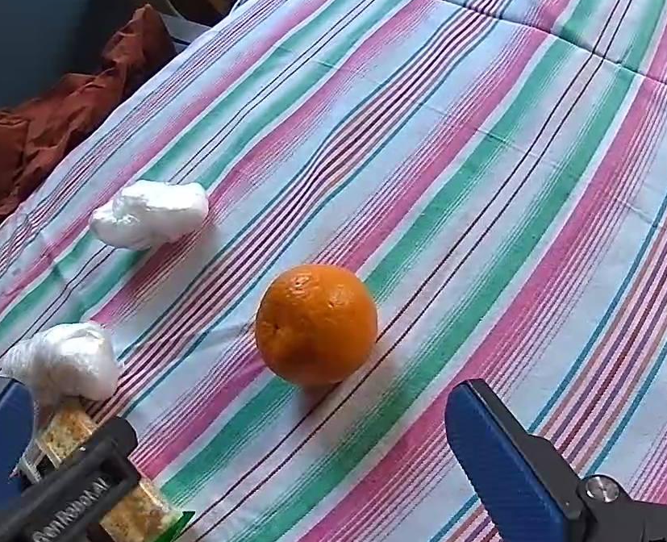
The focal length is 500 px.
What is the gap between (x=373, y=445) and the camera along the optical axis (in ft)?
0.643

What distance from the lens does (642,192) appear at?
20.9 centimetres

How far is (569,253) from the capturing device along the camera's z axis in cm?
20.9

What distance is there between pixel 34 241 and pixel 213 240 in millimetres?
166

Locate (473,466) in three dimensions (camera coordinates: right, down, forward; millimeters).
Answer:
(33, 44, 103)

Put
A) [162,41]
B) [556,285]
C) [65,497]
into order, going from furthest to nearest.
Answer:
[162,41]
[556,285]
[65,497]

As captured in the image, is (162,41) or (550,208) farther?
(162,41)

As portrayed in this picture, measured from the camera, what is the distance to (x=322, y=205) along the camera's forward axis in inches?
10.28

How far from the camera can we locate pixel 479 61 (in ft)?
0.925

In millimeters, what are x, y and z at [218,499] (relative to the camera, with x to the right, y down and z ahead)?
(-47, 103, 201)

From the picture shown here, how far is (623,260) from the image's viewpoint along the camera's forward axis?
0.198 meters

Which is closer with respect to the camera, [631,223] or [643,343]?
[643,343]

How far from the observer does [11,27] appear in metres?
0.645

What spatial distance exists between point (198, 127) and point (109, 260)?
0.373ft

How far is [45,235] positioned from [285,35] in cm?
24.3

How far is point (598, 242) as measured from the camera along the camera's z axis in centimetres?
20.6

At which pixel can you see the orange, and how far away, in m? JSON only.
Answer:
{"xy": [316, 325], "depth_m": 0.184}

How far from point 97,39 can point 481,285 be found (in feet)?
2.751
